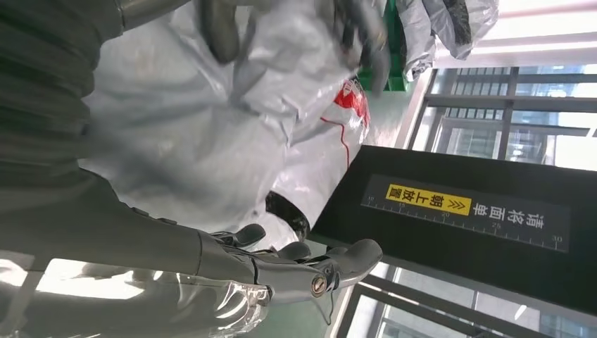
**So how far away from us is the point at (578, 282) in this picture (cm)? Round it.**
Roughly 26 centimeters from the viewpoint.

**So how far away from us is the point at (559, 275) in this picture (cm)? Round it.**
Roughly 26 centimeters from the viewpoint.

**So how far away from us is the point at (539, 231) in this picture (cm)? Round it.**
Roughly 29 centimeters from the viewpoint.

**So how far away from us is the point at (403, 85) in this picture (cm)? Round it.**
Roughly 51 centimeters from the viewpoint.

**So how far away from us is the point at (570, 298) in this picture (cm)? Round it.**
Roughly 25 centimeters from the viewpoint.

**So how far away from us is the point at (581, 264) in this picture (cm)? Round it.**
Roughly 26 centimeters from the viewpoint.

